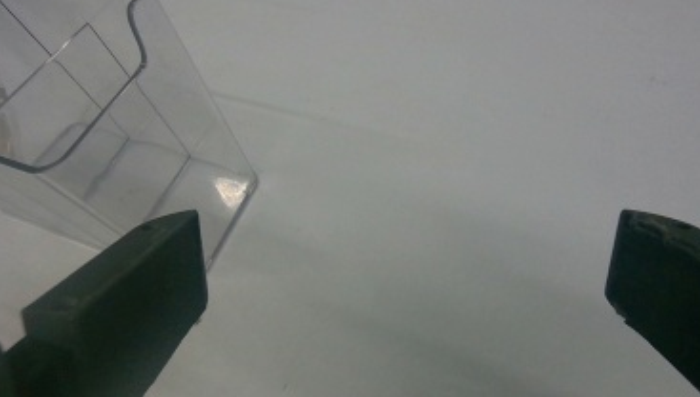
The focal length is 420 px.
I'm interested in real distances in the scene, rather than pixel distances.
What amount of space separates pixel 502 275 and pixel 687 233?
0.097 metres

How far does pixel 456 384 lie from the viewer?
0.146 metres

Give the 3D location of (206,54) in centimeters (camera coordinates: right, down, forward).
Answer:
(-8.9, -8.9, 26.0)

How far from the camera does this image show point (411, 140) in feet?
0.671

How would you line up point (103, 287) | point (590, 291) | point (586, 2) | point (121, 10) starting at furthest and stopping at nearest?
point (586, 2), point (590, 291), point (121, 10), point (103, 287)

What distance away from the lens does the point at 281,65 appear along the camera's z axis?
0.245 meters

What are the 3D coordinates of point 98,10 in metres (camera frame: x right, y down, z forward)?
(-0.084, -0.063, 0.140)

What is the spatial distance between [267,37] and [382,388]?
0.213 m

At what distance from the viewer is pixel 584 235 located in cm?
16.8

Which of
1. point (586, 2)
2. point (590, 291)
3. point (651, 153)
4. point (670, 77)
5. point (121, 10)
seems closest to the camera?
point (121, 10)

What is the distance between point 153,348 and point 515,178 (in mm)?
161

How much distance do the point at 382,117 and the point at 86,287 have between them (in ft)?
0.563

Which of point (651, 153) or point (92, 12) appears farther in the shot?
point (651, 153)

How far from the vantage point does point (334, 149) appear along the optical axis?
0.208m

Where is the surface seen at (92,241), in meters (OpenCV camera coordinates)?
(-0.112, 0.019, 0.183)

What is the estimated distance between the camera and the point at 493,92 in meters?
0.213

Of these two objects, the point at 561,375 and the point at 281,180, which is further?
the point at 281,180

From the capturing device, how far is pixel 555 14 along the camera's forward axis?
23.7 cm

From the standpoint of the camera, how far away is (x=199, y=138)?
0.512ft

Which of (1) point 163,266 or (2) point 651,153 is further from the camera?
(2) point 651,153

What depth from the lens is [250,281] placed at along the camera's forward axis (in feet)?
0.582

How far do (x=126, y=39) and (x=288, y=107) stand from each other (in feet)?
0.300

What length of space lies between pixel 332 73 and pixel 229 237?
0.110 metres
